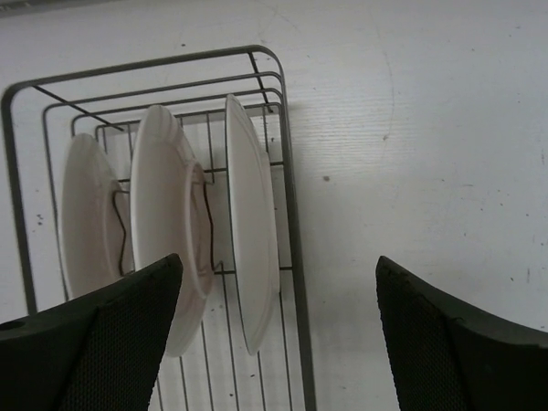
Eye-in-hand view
distance from fingertips to the rack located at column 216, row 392 = 33.6 centimeters
the plate located at column 248, row 178 horizontal side vs hand = left
the plate located at column 248, row 178 distance from viewpoint = 21.0 centimeters
